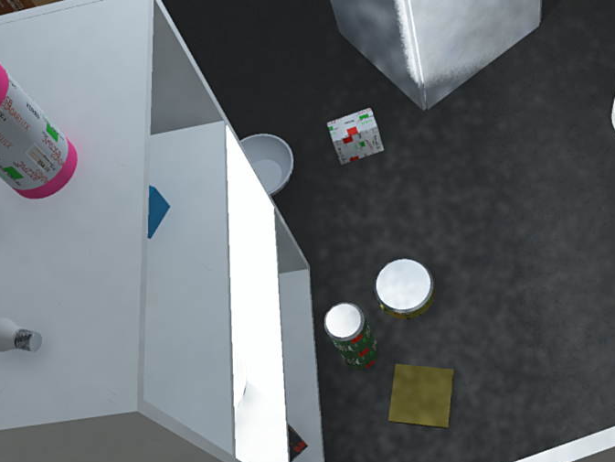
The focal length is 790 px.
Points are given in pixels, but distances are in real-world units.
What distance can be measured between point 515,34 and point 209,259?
2.485 ft

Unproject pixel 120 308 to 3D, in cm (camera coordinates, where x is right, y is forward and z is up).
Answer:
(-13.0, 54.9, -5.4)

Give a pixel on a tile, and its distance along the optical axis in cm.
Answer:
[421,396], 108.2 cm

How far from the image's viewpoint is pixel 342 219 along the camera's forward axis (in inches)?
48.97

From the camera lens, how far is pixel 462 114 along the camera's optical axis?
1.278 meters

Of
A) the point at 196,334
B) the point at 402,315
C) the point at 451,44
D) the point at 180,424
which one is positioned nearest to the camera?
the point at 180,424

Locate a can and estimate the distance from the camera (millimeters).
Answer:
(404, 288), 1130 millimeters

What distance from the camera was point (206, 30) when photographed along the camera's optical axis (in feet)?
4.885

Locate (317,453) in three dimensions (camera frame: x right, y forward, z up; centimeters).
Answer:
(1.4, 107.9, -30.3)

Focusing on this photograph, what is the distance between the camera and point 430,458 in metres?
1.052

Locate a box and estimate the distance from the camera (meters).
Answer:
(355,135), 1.229 meters

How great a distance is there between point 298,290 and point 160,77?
0.492 m

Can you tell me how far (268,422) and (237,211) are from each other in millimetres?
281

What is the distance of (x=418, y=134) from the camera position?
128.0 cm

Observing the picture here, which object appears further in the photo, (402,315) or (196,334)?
(402,315)

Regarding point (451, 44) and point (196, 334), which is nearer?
point (196, 334)

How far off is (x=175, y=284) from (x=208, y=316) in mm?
51

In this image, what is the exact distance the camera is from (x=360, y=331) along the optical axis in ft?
3.330

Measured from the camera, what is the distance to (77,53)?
0.670 metres

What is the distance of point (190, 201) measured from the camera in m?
0.821
